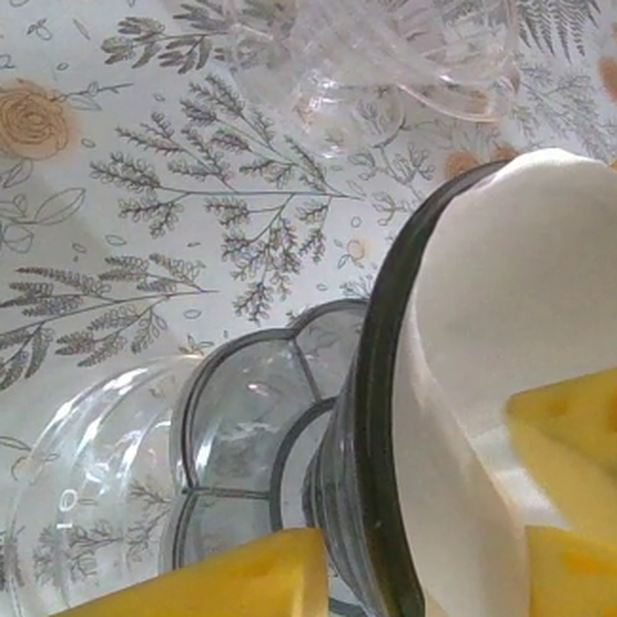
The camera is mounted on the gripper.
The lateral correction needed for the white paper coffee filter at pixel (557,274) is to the right.
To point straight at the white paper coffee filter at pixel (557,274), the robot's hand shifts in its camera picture up.
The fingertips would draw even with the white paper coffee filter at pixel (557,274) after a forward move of 6.3 cm.
